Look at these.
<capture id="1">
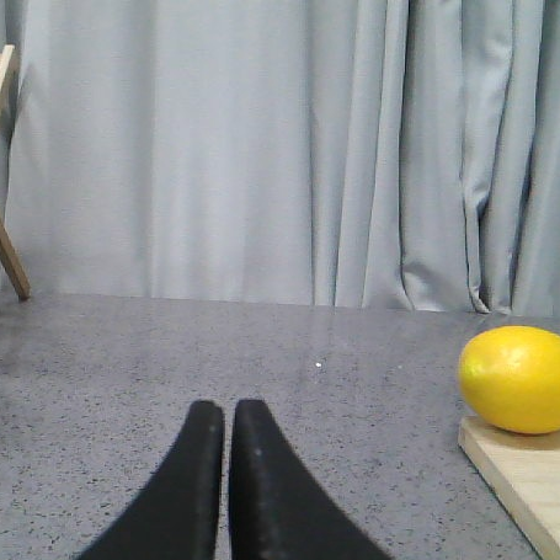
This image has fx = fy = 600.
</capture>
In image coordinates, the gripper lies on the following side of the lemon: left.
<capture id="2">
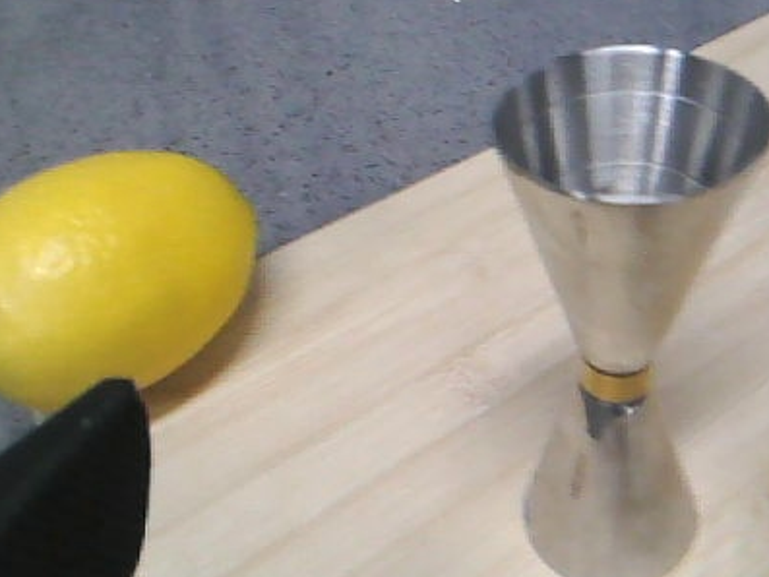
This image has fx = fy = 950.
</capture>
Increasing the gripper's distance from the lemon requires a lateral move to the right.
